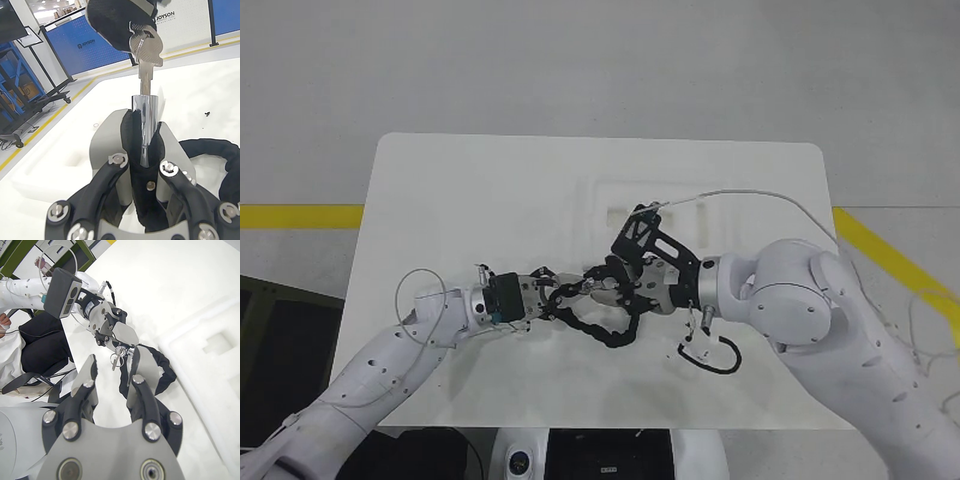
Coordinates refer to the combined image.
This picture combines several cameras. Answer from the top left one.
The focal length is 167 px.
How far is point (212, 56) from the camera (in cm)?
230.7
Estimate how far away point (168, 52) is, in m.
2.98
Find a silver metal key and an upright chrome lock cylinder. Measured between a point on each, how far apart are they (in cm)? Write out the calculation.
Silver metal key: pixel (146, 50), depth ≈ 11.9 cm
Upright chrome lock cylinder: pixel (144, 120), depth ≈ 10.7 cm
Gap across the image ≈ 5.0 cm
Depth gap = 11.9 - 10.7 = 1.2 cm
Straight-line distance = √(gap across the image² + depth gap²) = √(5.0² + 1.2²) = 5.1 cm
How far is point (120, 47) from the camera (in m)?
0.13
